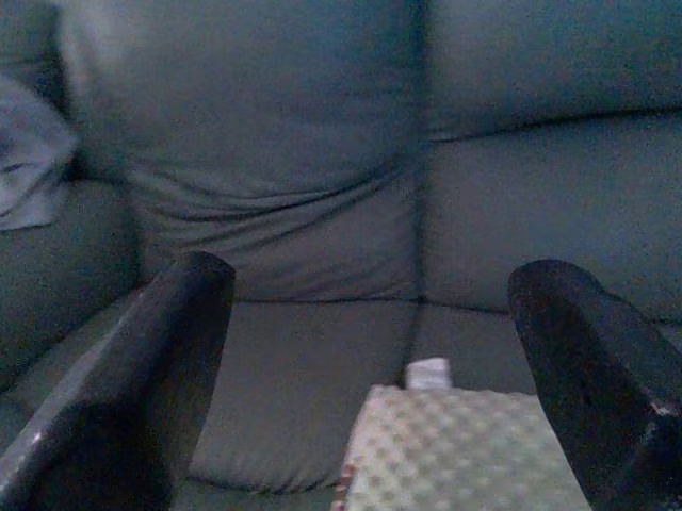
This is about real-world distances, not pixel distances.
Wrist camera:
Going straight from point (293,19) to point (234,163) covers 8.0 inches.
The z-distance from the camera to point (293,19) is 20.5 inches.
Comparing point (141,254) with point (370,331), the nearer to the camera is point (370,331).
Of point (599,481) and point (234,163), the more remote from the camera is point (234,163).
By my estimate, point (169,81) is 23.1 inches from the camera.
